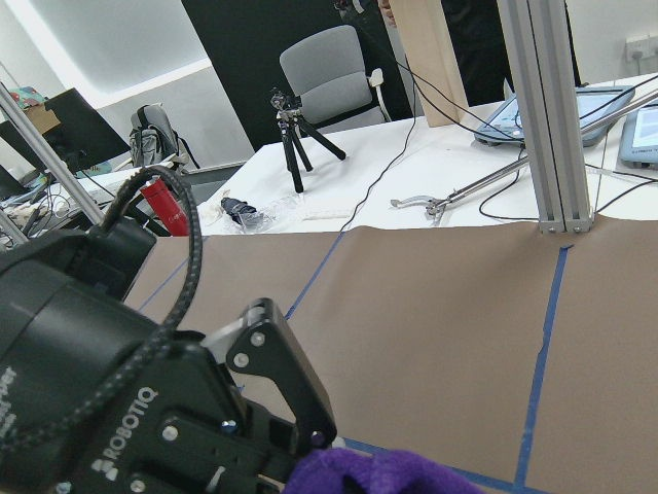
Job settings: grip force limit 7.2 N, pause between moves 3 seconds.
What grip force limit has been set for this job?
The grip force limit is 7.2 N.
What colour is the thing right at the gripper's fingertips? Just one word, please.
Purple
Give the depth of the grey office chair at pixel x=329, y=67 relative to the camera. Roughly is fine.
2.48 m
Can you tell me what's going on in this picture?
A black Robotiq gripper is beside something purple over a brown-covered table marked with blue tape, with a white table, a small tripod and a grey office chair behind it.
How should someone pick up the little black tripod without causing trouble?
Hold it firmly by its central body, lift it straight up, and keep its legs clear of the nearby cable.
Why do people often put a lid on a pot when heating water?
A lid traps heat and steam, so the water boils sooner and less energy is wasted.
